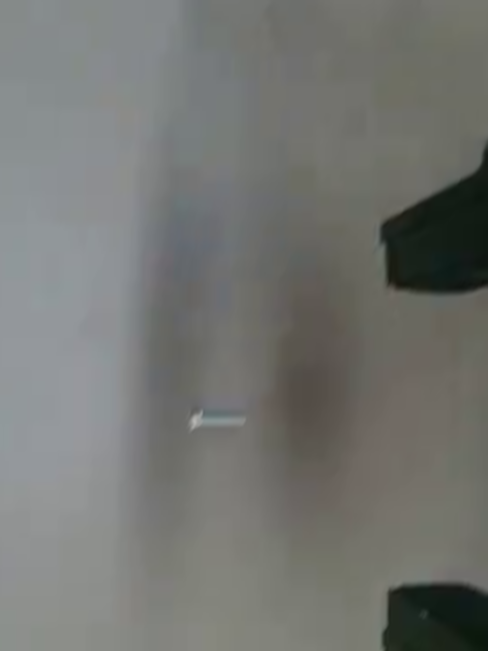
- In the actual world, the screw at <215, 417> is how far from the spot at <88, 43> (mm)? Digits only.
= 205
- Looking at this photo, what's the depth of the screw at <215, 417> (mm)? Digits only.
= 368
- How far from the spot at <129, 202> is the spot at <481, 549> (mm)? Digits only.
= 274
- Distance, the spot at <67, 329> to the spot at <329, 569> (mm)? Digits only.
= 193
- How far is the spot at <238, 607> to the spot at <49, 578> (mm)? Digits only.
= 103
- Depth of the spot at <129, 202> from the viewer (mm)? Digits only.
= 364
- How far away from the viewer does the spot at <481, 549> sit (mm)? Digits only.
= 394
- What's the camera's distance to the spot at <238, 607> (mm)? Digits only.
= 365
